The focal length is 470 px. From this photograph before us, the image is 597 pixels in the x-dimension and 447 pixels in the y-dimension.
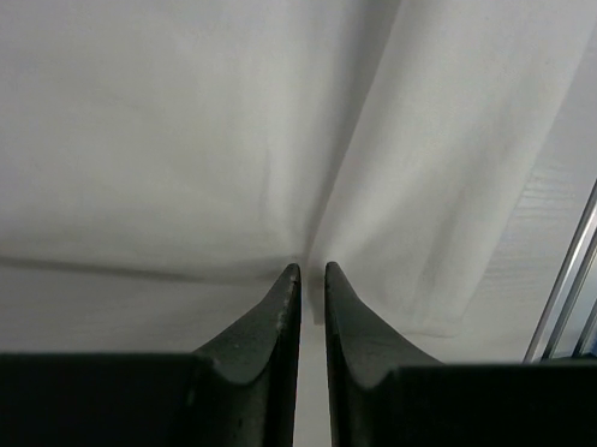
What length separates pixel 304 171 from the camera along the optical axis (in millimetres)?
153

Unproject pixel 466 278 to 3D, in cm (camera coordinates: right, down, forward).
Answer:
(6.9, 2.2, 19.2)

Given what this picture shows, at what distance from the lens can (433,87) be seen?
5.98 inches

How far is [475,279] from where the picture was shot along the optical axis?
0.643 feet

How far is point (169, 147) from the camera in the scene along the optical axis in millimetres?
131

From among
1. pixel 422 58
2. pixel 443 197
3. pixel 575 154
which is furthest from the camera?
pixel 575 154

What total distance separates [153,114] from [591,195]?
211 mm

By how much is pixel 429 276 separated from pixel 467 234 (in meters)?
0.022

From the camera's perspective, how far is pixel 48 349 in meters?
0.140

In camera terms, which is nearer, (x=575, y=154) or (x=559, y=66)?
(x=559, y=66)

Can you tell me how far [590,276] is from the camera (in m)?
0.253

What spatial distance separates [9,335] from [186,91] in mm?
84

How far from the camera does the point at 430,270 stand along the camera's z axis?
0.184m

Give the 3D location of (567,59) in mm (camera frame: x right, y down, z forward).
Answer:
(102, -62, 173)

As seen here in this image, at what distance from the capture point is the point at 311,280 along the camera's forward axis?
168mm

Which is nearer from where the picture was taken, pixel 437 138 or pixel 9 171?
pixel 9 171

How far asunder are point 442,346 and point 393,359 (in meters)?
0.158

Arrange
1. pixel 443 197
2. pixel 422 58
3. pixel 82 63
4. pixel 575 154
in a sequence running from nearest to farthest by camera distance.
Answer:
1. pixel 82 63
2. pixel 422 58
3. pixel 443 197
4. pixel 575 154

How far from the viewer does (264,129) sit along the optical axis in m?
0.141

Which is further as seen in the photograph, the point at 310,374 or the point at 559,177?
the point at 559,177

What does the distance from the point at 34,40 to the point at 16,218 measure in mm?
45

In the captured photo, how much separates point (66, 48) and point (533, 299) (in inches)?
9.18

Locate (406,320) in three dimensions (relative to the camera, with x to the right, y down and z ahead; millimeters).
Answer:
(44, 40, 193)
